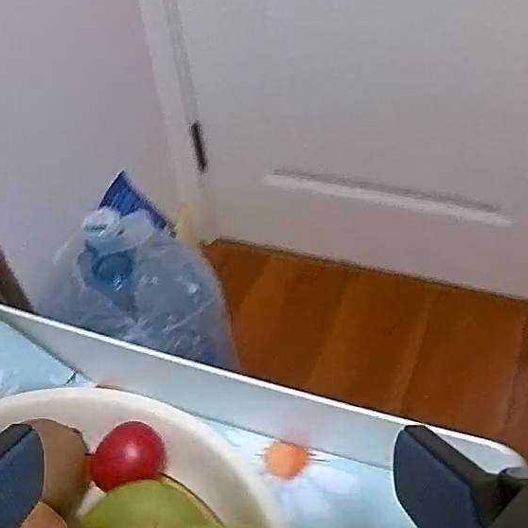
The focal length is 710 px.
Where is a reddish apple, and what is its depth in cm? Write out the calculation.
Position in the image: (132, 454)
Edge pixels: (90, 463), (164, 443)
Apparent size = sqrt((164 - 90)^2 + (463 - 443)^2) = 77 px
True size: about 3.3 cm
Distance from the camera = focal length * true size / apparent size = 710 * 3.3 / 77 = 30.4 cm
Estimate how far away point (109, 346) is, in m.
0.329
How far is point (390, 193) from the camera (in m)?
1.305
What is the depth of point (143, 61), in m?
1.295
